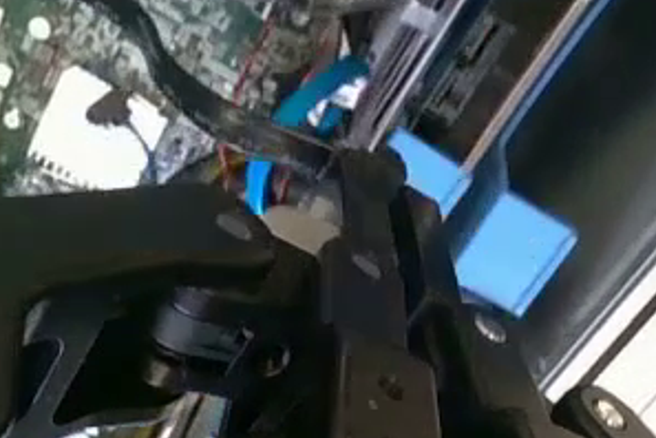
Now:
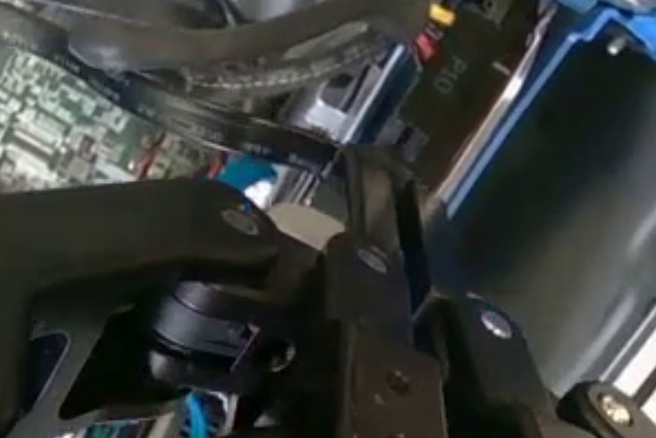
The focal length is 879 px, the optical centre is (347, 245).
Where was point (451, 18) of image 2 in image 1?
out of view
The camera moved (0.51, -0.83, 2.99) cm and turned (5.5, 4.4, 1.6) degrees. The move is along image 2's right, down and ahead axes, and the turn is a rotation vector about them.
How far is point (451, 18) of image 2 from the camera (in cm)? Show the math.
Match in image 1: out of view, so can't triangulate
Estimated depth: about 16.2 cm
